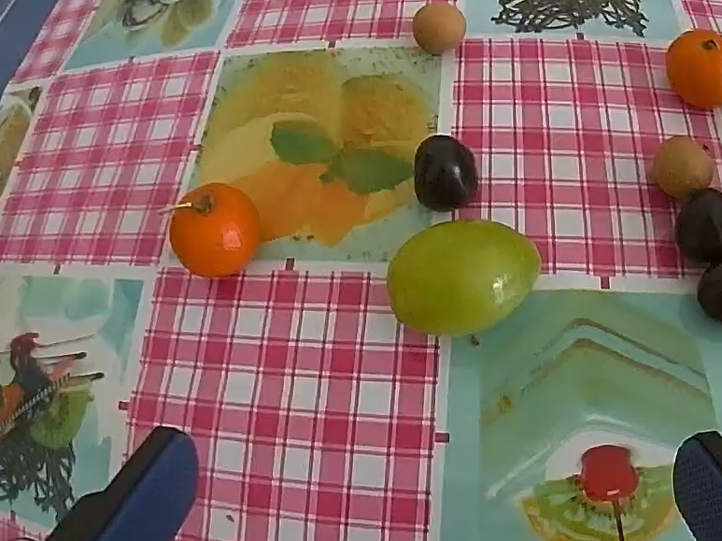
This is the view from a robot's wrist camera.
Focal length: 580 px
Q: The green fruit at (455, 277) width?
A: 0.051 meters
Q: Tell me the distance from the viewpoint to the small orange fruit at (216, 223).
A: 0.207 meters
